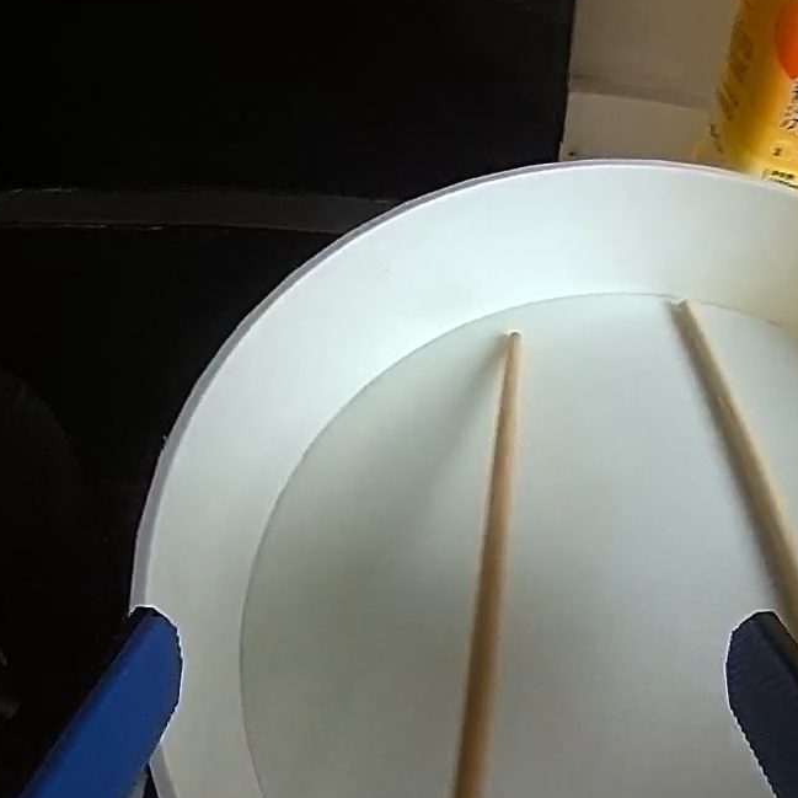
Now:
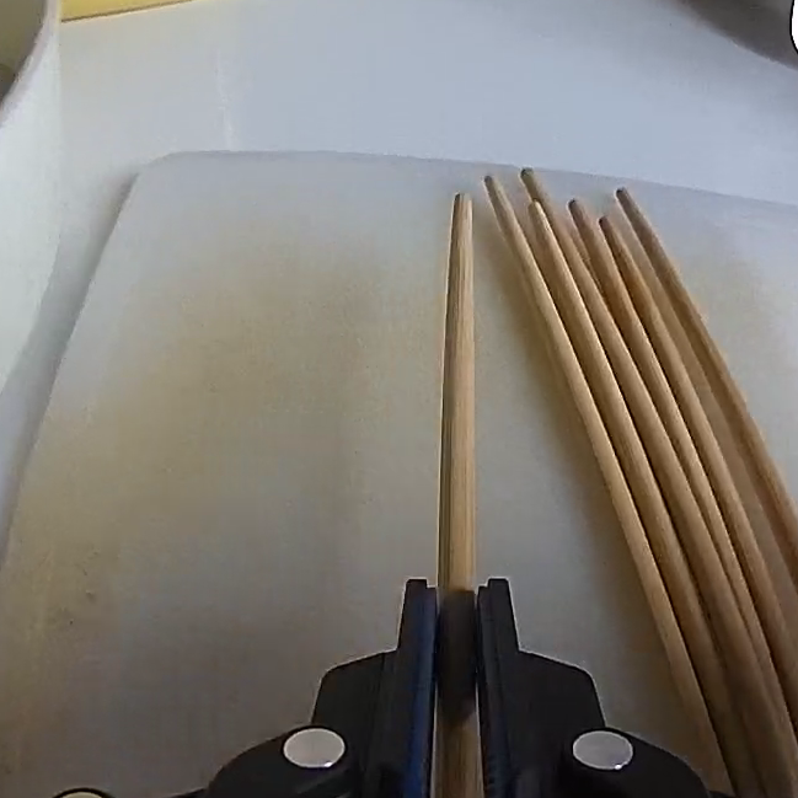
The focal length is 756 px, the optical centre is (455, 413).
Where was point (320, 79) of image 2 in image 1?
out of view
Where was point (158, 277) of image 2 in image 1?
out of view
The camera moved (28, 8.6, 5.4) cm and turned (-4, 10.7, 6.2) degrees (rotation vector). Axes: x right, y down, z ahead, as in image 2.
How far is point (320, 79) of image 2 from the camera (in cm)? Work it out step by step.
In image 1: out of view, so can't triangulate
Depth by eye: about 27.4 cm
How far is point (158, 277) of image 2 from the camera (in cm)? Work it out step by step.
In image 1: out of view, so can't triangulate
Depth by eye: about 20.0 cm
